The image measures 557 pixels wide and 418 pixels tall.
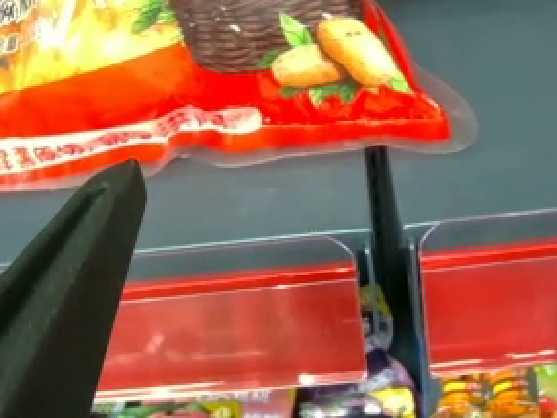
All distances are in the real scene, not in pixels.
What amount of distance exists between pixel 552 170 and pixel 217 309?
117 mm

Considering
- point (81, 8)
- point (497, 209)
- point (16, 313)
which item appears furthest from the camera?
point (81, 8)

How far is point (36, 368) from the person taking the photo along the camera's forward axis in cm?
8.3

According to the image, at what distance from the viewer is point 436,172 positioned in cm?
21.0

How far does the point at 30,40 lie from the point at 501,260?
0.670 feet

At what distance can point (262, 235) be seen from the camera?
0.20 metres

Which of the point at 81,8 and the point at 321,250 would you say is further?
the point at 81,8

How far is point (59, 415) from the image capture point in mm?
90

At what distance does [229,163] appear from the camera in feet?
0.75

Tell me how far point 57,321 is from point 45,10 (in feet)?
0.71

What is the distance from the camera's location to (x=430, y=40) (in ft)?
0.86

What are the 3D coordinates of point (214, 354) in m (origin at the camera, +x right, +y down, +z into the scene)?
(-0.021, 0.048, 0.213)

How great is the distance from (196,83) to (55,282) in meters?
0.16

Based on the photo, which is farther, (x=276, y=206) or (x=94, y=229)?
(x=276, y=206)

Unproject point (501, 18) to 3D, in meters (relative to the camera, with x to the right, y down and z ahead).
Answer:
(0.096, -0.082, 0.265)

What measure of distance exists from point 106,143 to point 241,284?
7.7 centimetres

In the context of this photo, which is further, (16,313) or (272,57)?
(272,57)

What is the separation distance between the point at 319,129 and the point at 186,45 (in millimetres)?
67

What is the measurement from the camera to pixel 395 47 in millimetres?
229

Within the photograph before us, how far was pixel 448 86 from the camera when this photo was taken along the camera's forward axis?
236 mm

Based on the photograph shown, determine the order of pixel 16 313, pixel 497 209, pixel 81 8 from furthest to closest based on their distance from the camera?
pixel 81 8
pixel 497 209
pixel 16 313

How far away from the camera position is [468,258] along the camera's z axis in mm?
189

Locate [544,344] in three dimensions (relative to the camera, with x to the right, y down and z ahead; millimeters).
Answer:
(87, 45, 201)
